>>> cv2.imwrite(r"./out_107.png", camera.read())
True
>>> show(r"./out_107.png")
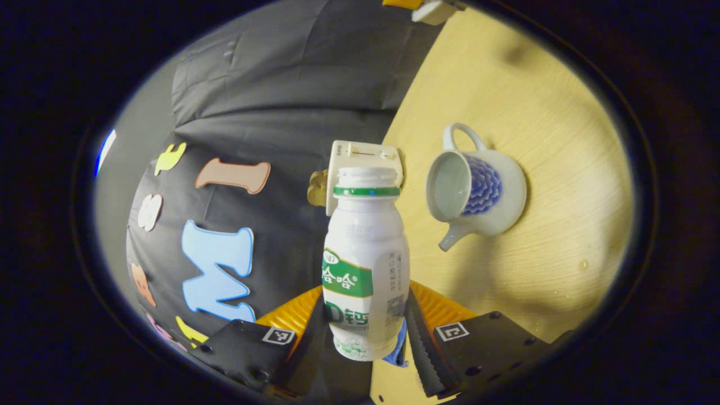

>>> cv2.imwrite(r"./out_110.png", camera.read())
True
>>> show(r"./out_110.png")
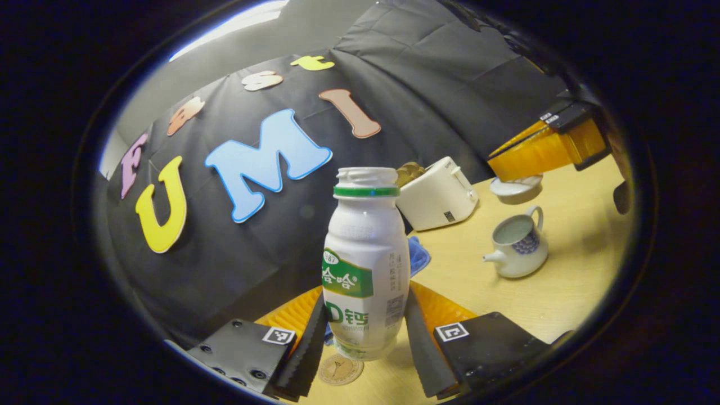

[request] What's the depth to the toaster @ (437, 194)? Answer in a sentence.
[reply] From the viewpoint of this photo, the toaster @ (437, 194) is 399 millimetres away.
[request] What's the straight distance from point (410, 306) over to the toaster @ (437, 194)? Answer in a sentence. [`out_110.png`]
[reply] As the crow flies, point (410, 306) to the toaster @ (437, 194) is 352 millimetres.
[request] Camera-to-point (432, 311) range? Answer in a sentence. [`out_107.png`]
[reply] The estimated depth of point (432, 311) from the camera is 87 millimetres.
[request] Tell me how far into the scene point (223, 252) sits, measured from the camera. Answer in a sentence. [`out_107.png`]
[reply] From where the picture was taken, point (223, 252) is about 419 millimetres away.
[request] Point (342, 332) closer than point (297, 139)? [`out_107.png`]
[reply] Yes.
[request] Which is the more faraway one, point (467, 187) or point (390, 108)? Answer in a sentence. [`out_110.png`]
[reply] As for point (467, 187) and point (390, 108), the farther away is point (390, 108).
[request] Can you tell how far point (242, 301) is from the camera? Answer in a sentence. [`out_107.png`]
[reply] The estimated depth of point (242, 301) from the camera is 381 millimetres.
